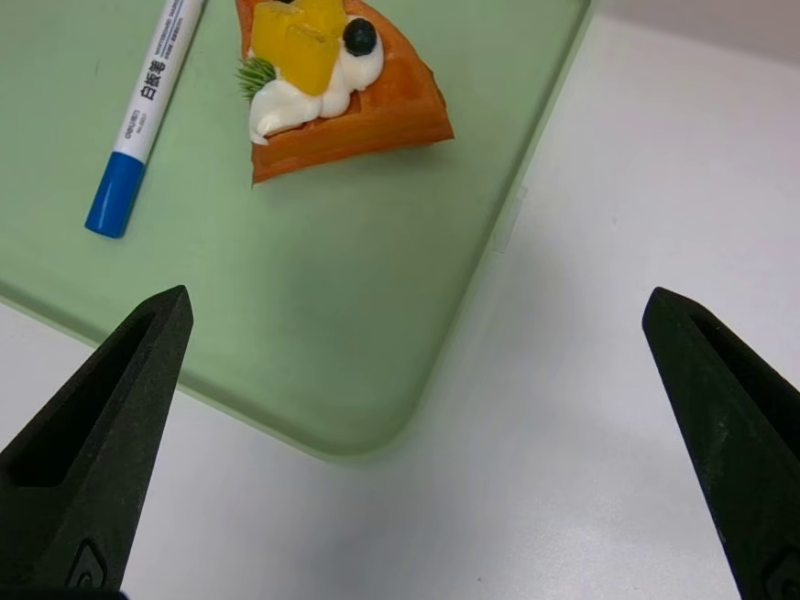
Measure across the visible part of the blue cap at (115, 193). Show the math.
Physical size ≈ 3.9 cm
Opposite edges: (102, 235), (128, 155)
Size in pixels = √((128 − 102)² + (235 − 155)²) = 84 px
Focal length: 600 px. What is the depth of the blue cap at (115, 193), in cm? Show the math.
Depth = focal length × physical size ÷ size in pixels = 600 × 3.9 ÷ 84 = 27.9 cm
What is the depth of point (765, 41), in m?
0.247
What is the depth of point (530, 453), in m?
0.241
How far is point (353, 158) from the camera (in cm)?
27.0
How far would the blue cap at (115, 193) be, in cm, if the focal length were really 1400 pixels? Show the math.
Depth = focal length × physical size ÷ size in pixels = 1400 × 3.9 ÷ 84 = 65.0 cm
